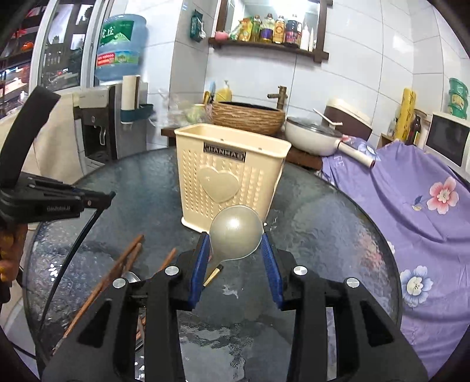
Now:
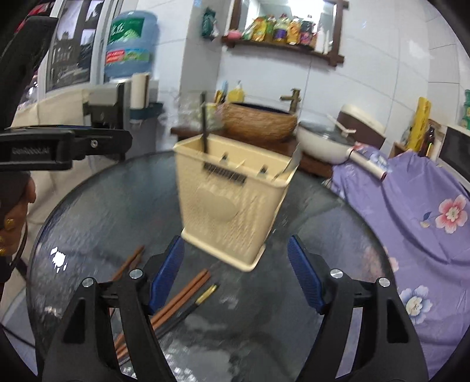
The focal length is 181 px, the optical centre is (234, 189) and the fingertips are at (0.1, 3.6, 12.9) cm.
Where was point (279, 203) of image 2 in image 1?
[278, 177]
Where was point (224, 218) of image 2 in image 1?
[224, 197]
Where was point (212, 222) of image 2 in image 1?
[211, 204]
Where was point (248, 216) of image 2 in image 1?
[248, 192]
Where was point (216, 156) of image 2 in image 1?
[215, 138]
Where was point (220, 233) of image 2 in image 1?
[220, 214]
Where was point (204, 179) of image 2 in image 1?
[204, 160]
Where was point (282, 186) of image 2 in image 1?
[281, 157]
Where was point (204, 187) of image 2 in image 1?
[204, 168]
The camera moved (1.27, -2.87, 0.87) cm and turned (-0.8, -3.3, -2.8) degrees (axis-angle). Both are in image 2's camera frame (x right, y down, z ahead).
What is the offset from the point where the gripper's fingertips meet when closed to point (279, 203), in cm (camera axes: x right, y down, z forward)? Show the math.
Same point in image 1: (278, 177)
Lens distortion: small
With the camera's turn undone = (278, 177) rotated by (0.8, 3.3, 2.8) degrees = (290, 177)
Shift in y = 177 - 203 = -26 px
Pixels from centre = 177 - 189 = -12 px
Depth = (focal length · move down - pixels from centre · move ahead) / shift = (181 · (-2.87) - (-12) · 0.87) / (-26) = (-519.47 - (-10.44)) / (-26) = -509.03 / (-26) = 19.6 cm
Right of the camera ≈ 5.0 cm
Down from the camera ≈ 1.6 cm
Offset = (right, down, depth) - fingertips = (5.0, 1.6, 19.6) - (0.1, 3.6, 12.9) = (4.9, -2.0, 6.7) cm
Is that point where the fingertips would close? no
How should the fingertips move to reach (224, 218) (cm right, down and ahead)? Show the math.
Same point in image 1: (224, 197)
Lens distortion: small
With the camera's turn undone = (224, 197) rotated by (0.8, 3.3, 2.8) degrees = (234, 194)
Shift in y = 194 - 218 = -24 px
Pixels from centre = 194 - 189 = 5 px
Depth = (focal length · move down - pixels from centre · move ahead) / shift = (181 · (-2.87) - 5 · 0.87) / (-24) = (-519.47 - 4.35) / (-24) = -523.82 / (-24) = 21.8 cm
Right of the camera = (x - centre x) · depth / focal length = (224 - 234) · 21.8 / 181 = -1.2 cm
Down from the camera = (y - centre y) · depth / focal length = (218 - 189) · 21.8 / 181 = 3.5 cm
Offset = (right, down, depth) - fingertips = (-1.2, 3.5, 21.8) - (0.1, 3.6, 12.9) = (-1.3, -0.1, 8.9) cm
Is that point where the fingertips would close? no
